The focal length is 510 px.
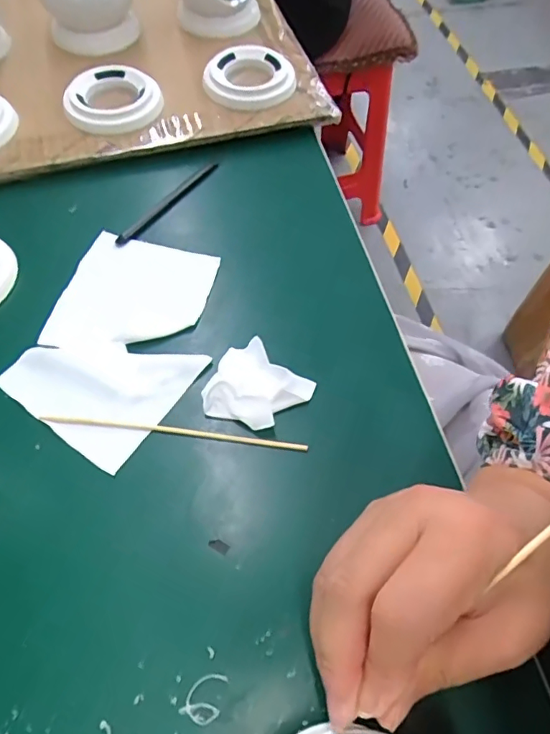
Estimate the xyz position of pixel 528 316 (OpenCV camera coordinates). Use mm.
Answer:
(530, -106, 1074)

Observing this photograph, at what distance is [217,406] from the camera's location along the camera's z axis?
0.934ft

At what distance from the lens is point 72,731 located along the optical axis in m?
0.214

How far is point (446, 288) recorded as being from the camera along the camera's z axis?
1.280 m

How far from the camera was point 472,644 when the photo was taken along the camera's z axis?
0.177 meters

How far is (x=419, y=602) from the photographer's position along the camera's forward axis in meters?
0.158

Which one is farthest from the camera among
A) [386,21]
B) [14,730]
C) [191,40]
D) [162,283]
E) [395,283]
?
[395,283]

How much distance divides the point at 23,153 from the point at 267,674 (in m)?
0.373

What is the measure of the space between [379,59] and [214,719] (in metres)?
1.160

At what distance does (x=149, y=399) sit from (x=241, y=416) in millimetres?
53

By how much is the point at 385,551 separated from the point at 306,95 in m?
0.368

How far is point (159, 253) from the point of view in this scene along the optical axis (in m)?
0.342

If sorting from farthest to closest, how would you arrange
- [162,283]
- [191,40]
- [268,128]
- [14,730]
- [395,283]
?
1. [395,283]
2. [191,40]
3. [268,128]
4. [162,283]
5. [14,730]

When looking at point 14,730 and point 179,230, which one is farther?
point 179,230

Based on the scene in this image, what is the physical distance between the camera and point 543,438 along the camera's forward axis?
0.229 m

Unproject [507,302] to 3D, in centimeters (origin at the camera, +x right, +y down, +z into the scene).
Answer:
(56.9, -15.7, 125.7)

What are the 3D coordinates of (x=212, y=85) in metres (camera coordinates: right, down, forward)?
(-0.049, -0.221, 0.404)

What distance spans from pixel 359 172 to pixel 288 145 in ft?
3.054

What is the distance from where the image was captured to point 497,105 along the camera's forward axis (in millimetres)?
1681

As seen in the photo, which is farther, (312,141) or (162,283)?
(312,141)

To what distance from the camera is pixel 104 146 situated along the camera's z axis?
37.8 centimetres

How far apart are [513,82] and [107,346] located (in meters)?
1.975

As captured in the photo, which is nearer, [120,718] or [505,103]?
[120,718]
